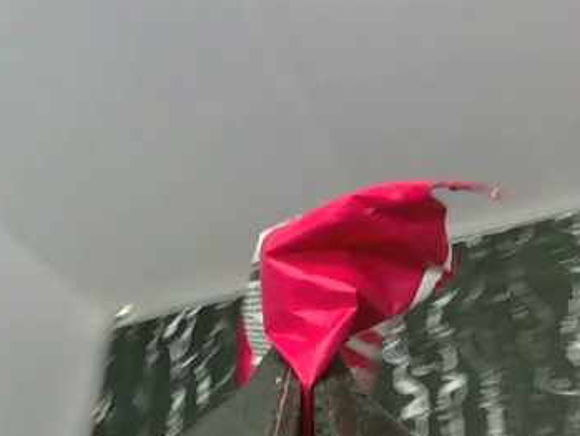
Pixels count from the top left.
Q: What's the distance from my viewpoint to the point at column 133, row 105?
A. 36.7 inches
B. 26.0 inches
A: B
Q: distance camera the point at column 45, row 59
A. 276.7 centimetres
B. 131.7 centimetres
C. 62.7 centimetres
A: C
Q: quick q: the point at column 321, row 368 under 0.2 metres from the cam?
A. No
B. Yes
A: B
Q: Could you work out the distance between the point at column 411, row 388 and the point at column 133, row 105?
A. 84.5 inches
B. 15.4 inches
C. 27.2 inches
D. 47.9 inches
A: B
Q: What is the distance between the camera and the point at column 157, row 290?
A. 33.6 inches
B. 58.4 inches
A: A
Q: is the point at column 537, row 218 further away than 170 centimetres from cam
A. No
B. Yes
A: A
